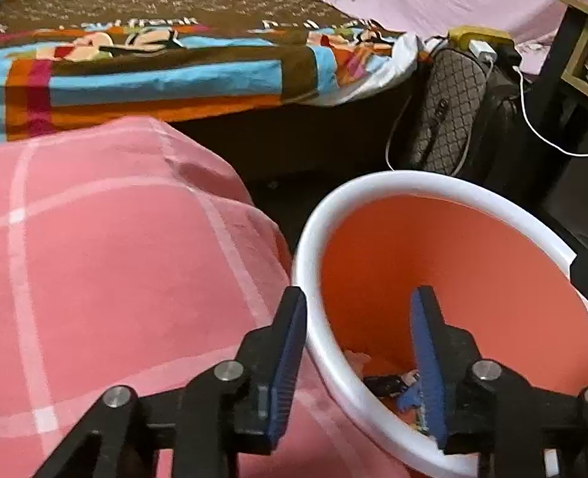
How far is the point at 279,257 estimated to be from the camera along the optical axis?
24.1 centimetres

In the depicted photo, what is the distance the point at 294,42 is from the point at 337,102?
25.5 centimetres

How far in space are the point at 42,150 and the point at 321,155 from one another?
619 millimetres

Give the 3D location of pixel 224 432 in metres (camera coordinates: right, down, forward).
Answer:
(-0.015, 0.040, 0.070)

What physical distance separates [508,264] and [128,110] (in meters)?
0.553

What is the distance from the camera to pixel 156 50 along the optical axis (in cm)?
56.7

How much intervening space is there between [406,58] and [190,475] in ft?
2.674

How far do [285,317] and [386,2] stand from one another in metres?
1.457

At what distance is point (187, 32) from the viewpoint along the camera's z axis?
75.6 cm

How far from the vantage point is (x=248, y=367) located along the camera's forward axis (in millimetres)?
89

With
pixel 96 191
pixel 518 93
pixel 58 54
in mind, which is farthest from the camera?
pixel 518 93

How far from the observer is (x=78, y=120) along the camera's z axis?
0.486 metres

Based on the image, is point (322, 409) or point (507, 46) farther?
point (507, 46)

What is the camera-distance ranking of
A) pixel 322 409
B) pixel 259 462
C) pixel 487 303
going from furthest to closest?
pixel 487 303
pixel 322 409
pixel 259 462

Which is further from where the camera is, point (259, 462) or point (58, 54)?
point (58, 54)

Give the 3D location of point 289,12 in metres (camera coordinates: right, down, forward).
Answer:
(-0.039, -0.741, 1.091)

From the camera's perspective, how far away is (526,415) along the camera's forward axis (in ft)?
0.196

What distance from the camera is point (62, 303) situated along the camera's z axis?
0.137m

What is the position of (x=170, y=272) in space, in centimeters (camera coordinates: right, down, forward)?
(-5.4, 1.5, 16.0)

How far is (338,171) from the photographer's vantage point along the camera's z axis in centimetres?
82.3

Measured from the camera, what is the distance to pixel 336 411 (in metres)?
0.157

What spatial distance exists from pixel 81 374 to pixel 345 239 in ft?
0.712

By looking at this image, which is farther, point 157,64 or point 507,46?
point 507,46
